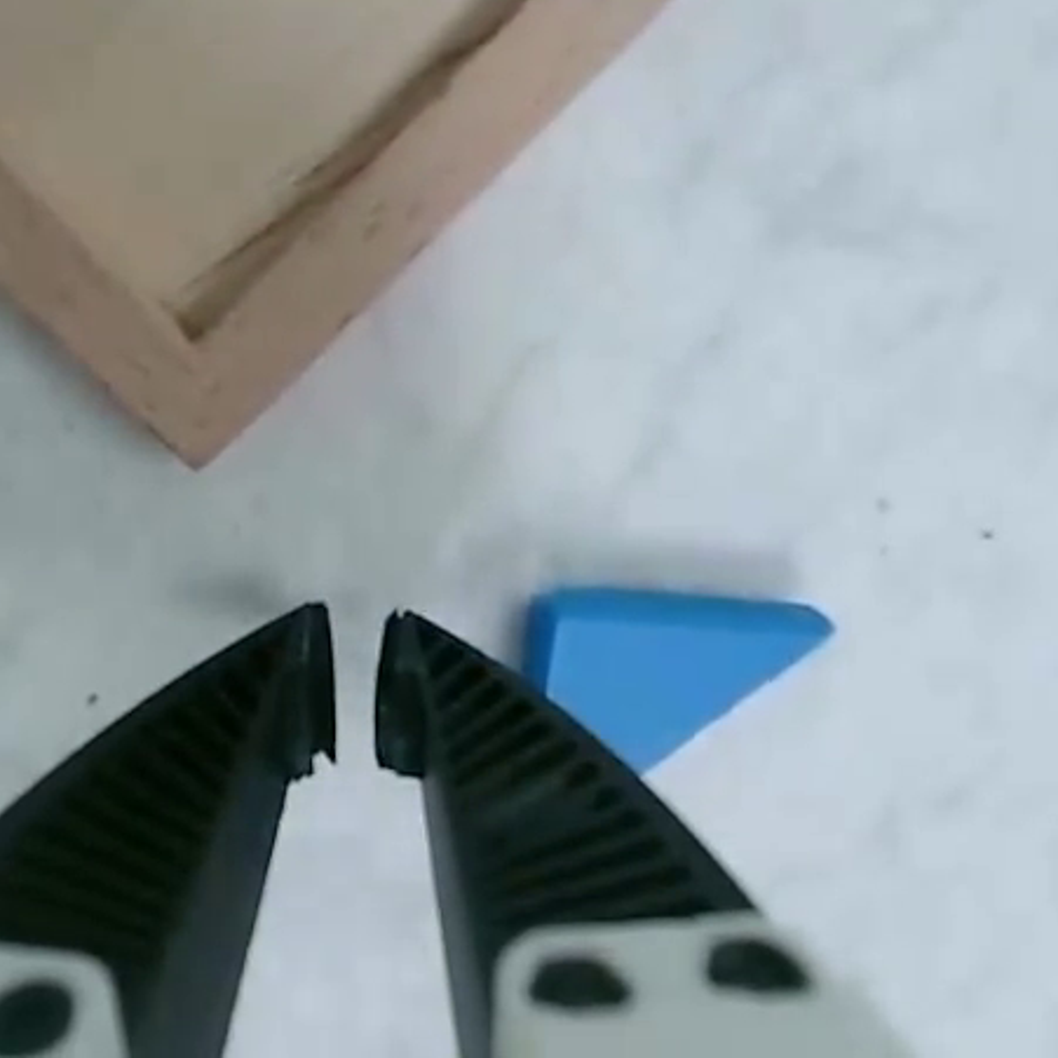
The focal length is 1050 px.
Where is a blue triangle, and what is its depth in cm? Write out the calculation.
Location: (655, 655)
Endpoints: (670, 754), (681, 592)
Span in pixels = √((681 − 670)² + (754 − 592)²) = 162 px
Actual span ≈ 1.9 cm
Depth = focal length × actual span / span in pixels = 1050 × 1.9 / 162 = 12.3 cm
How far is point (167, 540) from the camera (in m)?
0.12
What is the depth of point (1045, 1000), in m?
0.14
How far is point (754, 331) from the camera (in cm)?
11.9
